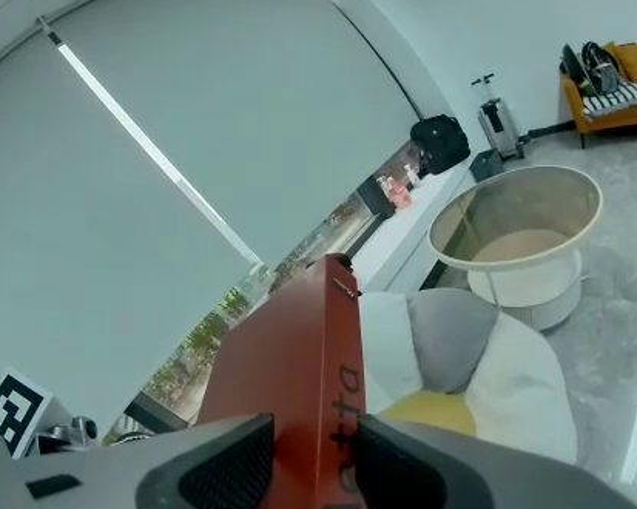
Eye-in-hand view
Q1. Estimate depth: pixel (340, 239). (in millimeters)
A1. 1437 millimeters

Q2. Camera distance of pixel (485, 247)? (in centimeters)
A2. 95.3 centimeters

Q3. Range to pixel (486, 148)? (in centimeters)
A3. 177.9 centimeters

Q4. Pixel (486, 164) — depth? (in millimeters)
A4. 1522 millimeters

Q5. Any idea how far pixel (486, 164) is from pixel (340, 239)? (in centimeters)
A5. 127.3 centimeters

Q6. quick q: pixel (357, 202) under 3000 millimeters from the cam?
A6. Yes

